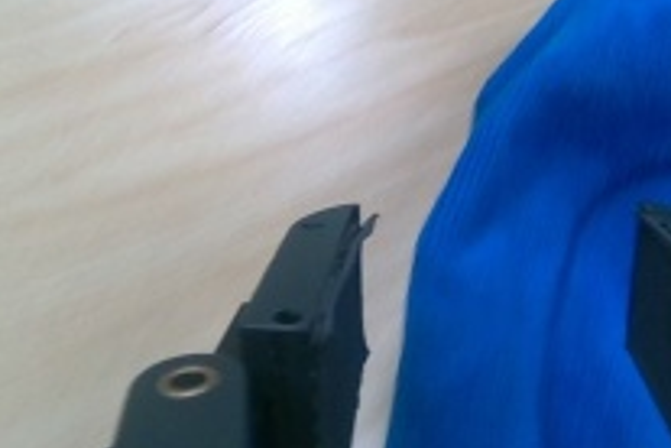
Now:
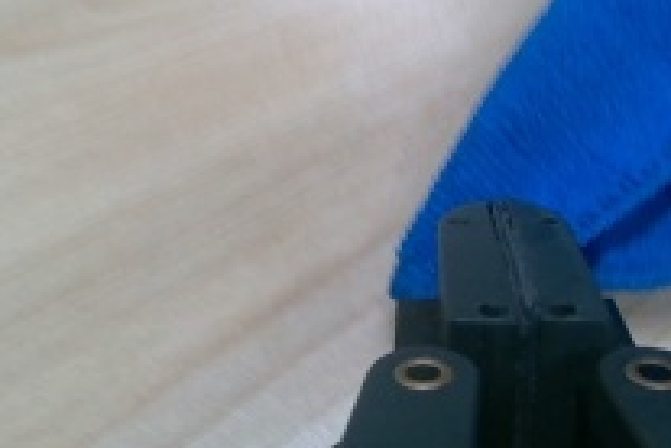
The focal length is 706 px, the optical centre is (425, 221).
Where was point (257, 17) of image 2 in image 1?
[24, 305]
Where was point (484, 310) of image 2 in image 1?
on the gripper
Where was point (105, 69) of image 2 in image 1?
out of view
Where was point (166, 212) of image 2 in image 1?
out of view
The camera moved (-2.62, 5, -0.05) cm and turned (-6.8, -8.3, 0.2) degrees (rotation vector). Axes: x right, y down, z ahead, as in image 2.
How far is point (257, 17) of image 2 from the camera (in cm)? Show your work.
Match in image 1: (24, 305)
Lens distortion: small
Corrected for the turn = (24, 305) rotated by (6.8, 8.3, -0.2) degrees = (152, 219)
Parallax in y = 219 − 17 = 202 px
Pixels from centre = 219 − 221 = -2 px
Depth = (focal length × move down − pixels from centre × move ahead) / parallax = (706 × 5 − (-2) × (-0.05)) / 202 = (3530 − 0.1) / 202 = 3529.9 / 202 = 17.5 cm
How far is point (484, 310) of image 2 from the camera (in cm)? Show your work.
Match in image 1: it moves with the camera, so can't triangulate
Depth ≈ 8.3 cm
